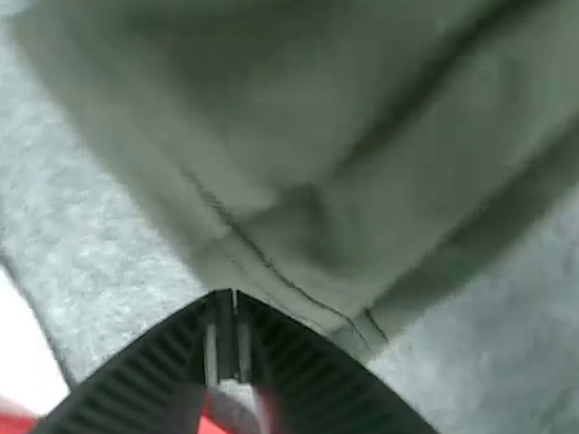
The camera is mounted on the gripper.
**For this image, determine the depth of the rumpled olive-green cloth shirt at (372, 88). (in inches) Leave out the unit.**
7.2

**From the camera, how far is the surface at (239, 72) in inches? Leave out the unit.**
7.1

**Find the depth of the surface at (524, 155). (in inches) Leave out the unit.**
7.5

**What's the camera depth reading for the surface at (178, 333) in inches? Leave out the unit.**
4.5

